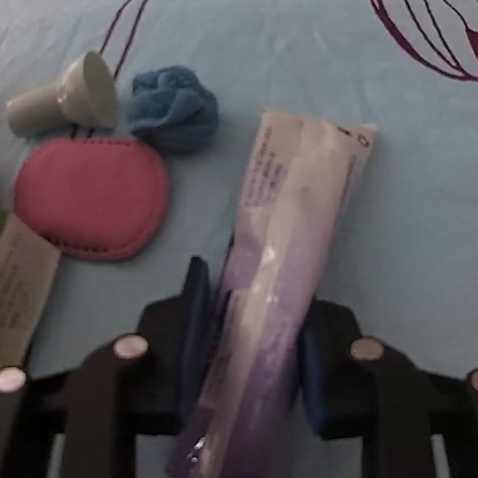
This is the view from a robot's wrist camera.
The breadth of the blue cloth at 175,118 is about 38 mm.
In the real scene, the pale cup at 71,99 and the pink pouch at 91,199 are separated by 44 mm, point to point.
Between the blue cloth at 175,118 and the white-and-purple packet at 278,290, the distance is 70 mm.
